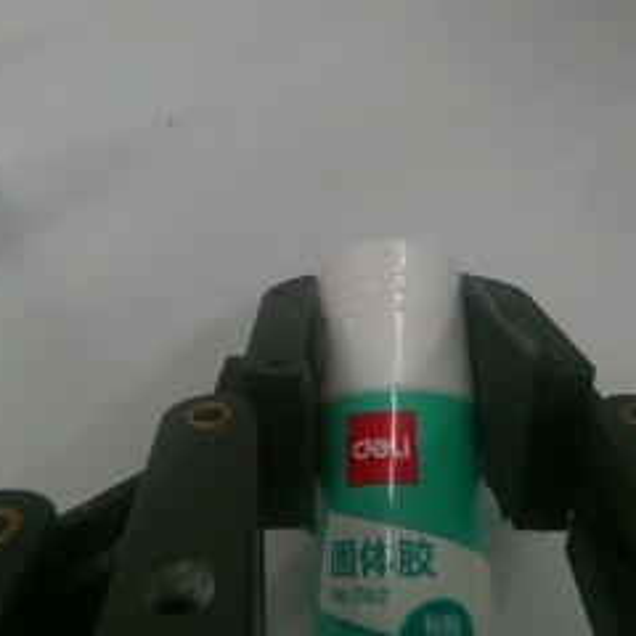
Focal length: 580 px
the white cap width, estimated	2.1 cm
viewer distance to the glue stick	6.8 cm
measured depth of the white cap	8.0 cm
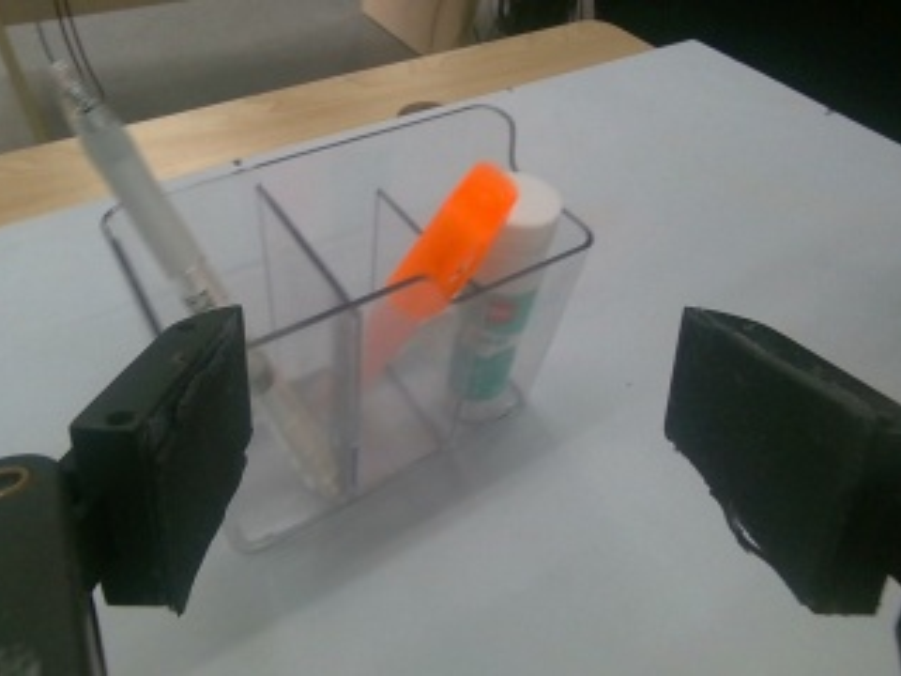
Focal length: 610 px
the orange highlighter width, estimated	1.5 cm
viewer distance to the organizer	19.6 cm
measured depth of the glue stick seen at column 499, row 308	18.1 cm
